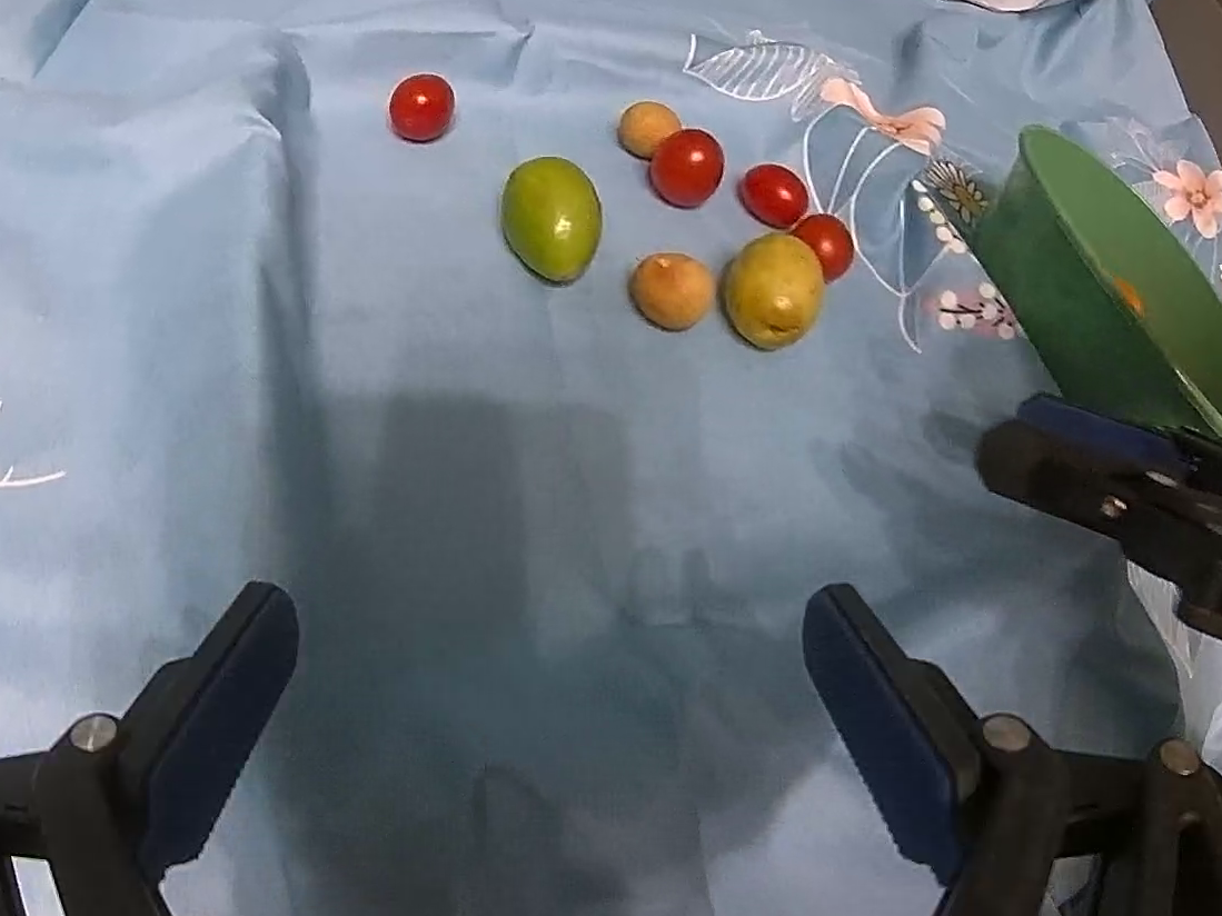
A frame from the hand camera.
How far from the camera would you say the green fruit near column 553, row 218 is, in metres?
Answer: Roughly 0.215 m from the viewpoint.
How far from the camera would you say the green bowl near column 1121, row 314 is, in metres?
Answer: Roughly 0.190 m from the viewpoint.
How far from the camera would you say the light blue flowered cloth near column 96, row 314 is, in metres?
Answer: Roughly 0.177 m from the viewpoint.
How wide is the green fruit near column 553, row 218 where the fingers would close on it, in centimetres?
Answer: About 3.3 cm.
